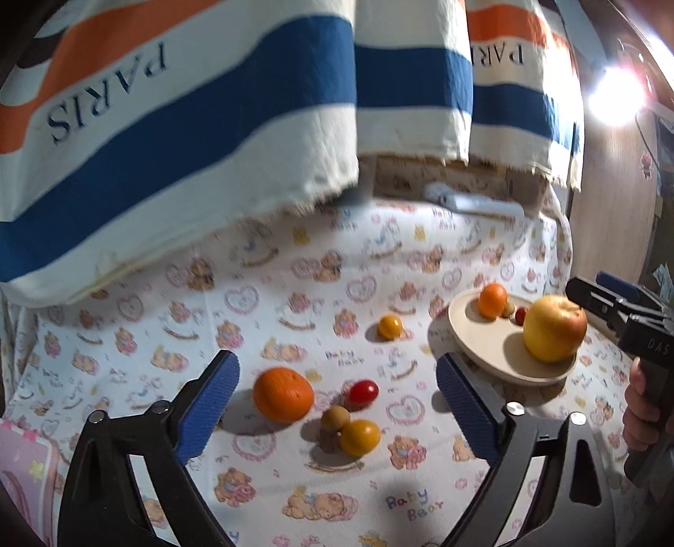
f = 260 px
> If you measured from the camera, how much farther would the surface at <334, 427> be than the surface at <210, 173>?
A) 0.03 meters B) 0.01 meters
A) 0.03 meters
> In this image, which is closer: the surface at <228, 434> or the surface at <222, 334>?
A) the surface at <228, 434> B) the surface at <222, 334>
A) the surface at <228, 434>
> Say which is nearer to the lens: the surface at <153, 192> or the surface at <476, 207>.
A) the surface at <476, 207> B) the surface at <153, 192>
B) the surface at <153, 192>
